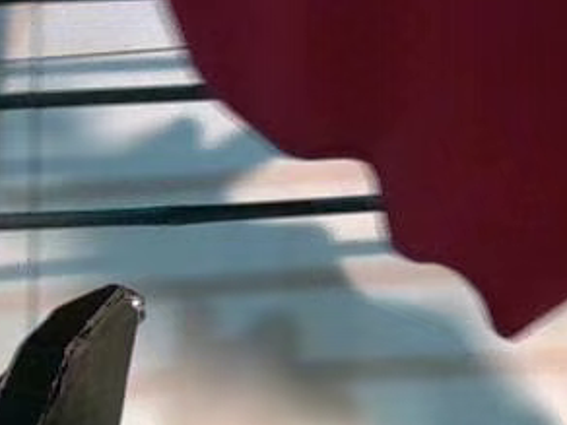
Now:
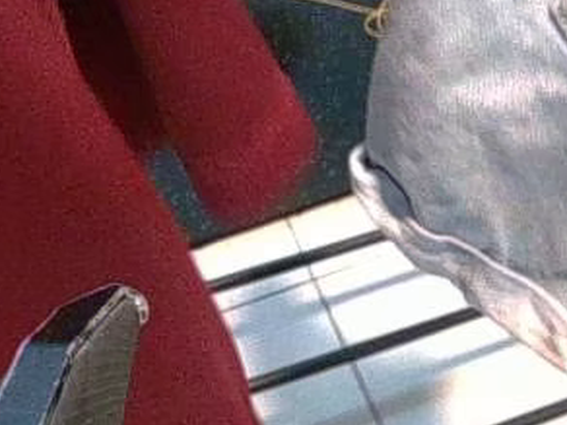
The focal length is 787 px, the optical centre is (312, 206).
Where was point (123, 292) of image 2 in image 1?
on the gripper
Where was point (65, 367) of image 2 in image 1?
on the gripper
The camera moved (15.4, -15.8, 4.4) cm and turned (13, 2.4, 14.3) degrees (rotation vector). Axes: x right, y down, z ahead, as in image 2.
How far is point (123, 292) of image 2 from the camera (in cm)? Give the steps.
Match in image 1: it moves with the camera, so can't triangulate
Depth ≈ 10.6 cm
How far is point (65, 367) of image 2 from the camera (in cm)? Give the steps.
Match in image 1: it moves with the camera, so can't triangulate
Depth ≈ 8.4 cm
